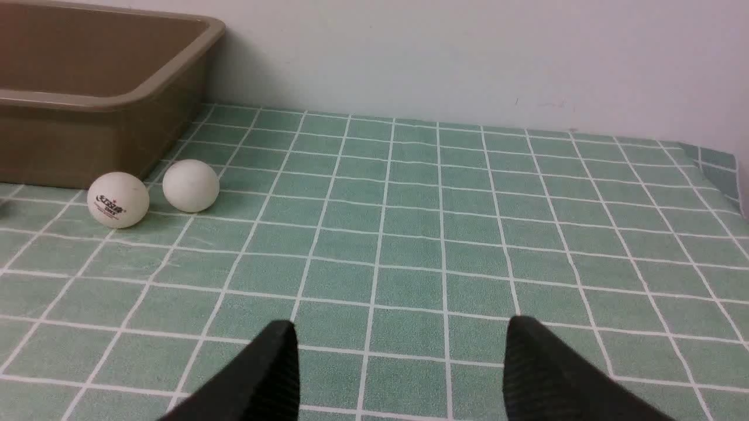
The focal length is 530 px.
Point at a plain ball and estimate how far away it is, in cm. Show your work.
Position in the image: (191, 179)
Opposite edges: (191, 159), (191, 212)
Size in pixels = 212 - 159 = 53 px
Physical size ≈ 4.0 cm
Distance from the camera = focal length · physical size / size in pixels = 530 · 4.0 / 53 = 40.0 cm
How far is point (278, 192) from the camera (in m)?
0.450
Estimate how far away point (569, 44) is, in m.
0.541
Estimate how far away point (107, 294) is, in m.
0.337
